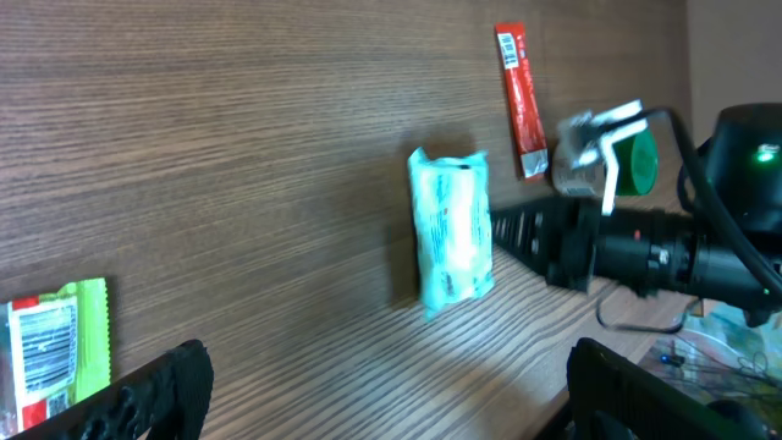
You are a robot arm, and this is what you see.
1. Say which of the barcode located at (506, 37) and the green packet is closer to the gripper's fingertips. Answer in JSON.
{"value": "green packet"}
